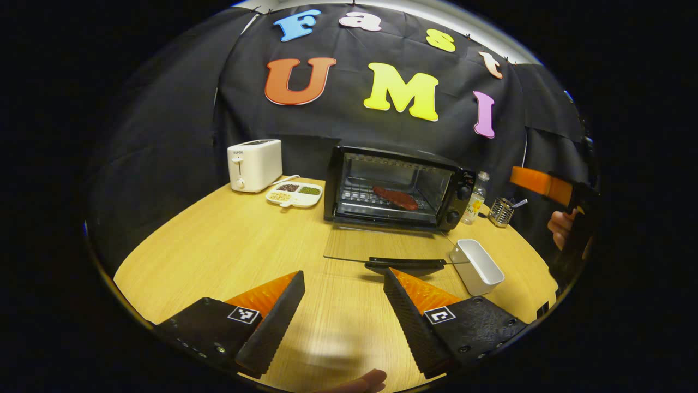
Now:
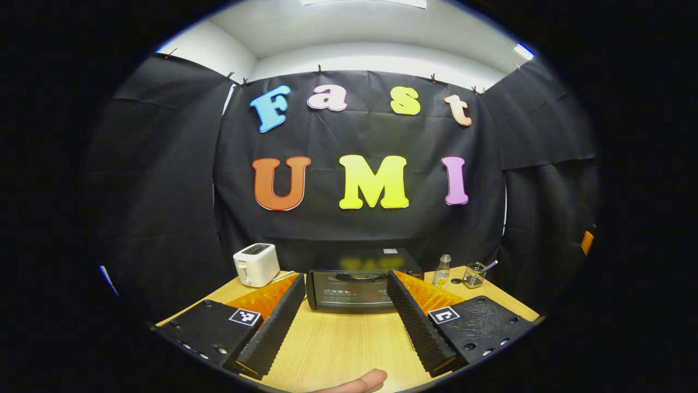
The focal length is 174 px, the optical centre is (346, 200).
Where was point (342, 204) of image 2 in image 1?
[367, 103]
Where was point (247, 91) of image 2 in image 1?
[271, 17]
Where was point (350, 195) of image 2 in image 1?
[377, 96]
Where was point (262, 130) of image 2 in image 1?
[283, 39]
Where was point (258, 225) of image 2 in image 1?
[263, 122]
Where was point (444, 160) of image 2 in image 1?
[475, 93]
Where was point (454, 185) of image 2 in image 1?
[483, 117]
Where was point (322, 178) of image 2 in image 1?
[347, 77]
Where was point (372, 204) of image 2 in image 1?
[400, 109]
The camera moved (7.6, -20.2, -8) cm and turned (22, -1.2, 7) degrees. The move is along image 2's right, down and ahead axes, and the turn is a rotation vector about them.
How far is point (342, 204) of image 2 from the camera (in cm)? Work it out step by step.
In image 1: (367, 103)
Lens distortion: too large to triangulate
Estimated depth: about 80.4 cm
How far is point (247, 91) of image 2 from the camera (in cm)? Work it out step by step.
In image 1: (271, 17)
Lens distortion: too large to triangulate
Estimated depth: about 77.6 cm
